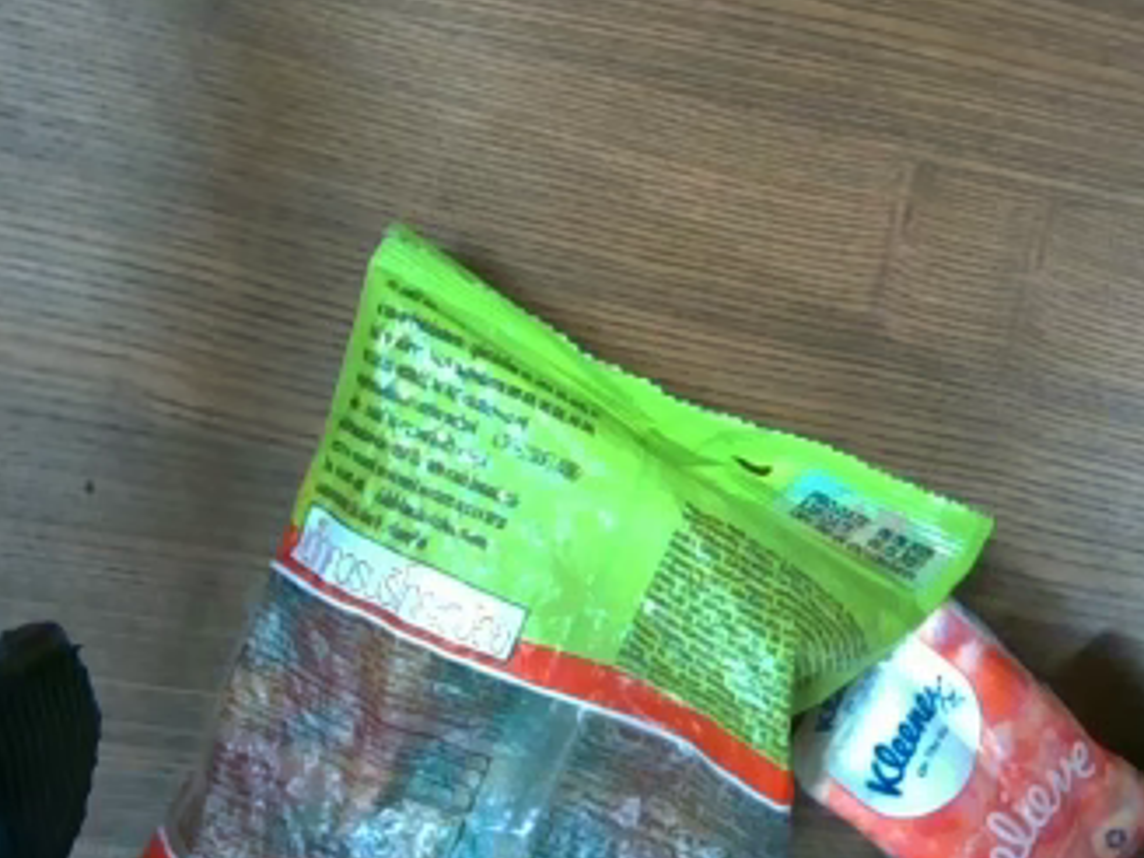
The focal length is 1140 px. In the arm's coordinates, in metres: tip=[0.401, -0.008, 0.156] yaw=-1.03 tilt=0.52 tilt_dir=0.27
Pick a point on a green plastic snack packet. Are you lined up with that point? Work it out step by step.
Green plastic snack packet: pixel (596, 572)
Where the gripper would land: (560, 481)
Gap right in the picture ≈ 0.008 m
Gap up in the picture ≈ -0.018 m
Picture right, in the arm's axes = (cos(yaw), sin(yaw)) = (cos(-1.03), sin(-1.03)) = (0.515, -0.857)
Picture up, in the arm's axes = (-sin(yaw), cos(yaw)) = (0.857, 0.515)
Move = gap right * picture right + gap up * picture up = 0.008 * (0.515, -0.857) + (-0.018) * (0.857, 0.515) = (-0.011, -0.016) m
Goal = tip + move = (0.401, -0.008) + (-0.011, -0.016) = (0.390, -0.024) m
Length of the move = sqrt((-0.011)^2 + (-0.016)^2) = 0.019 m
Lined up (within 0.02 m)? 0.019 < 0.02, so yes
